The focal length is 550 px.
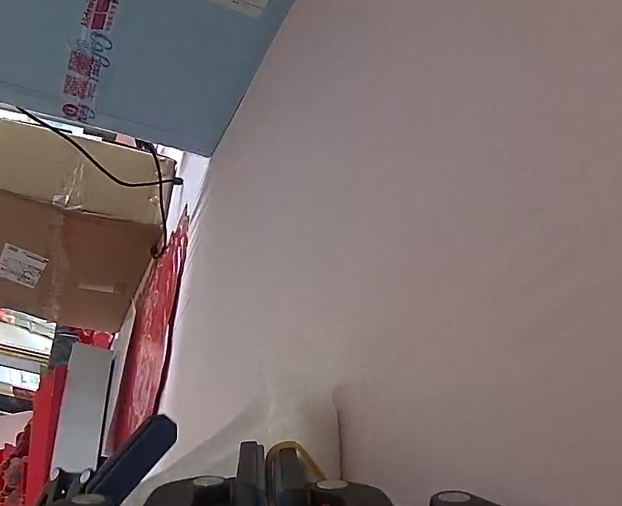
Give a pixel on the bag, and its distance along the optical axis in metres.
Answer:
(288, 414), 0.184 metres

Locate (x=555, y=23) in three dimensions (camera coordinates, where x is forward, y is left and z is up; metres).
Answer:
(0.132, -0.066, 0.064)

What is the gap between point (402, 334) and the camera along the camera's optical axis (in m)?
0.17

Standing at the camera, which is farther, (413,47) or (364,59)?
(364,59)

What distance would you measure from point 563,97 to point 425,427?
9.3 centimetres

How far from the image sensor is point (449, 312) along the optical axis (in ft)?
0.48

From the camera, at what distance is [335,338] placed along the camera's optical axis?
206mm

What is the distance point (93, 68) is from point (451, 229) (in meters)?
0.40

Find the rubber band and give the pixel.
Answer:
[271,503]

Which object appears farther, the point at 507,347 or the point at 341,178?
the point at 341,178

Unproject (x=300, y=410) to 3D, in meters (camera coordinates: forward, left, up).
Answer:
(0.184, 0.003, -0.053)

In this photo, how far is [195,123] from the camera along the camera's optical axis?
507 mm

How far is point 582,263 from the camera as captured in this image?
108 millimetres

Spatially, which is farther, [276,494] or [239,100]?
[239,100]

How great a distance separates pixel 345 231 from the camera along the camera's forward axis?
22.2 cm

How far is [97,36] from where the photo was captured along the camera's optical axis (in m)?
0.42

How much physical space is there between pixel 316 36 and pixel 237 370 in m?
0.20

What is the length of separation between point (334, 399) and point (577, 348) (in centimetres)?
10.6

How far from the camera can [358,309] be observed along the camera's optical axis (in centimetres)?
19.4
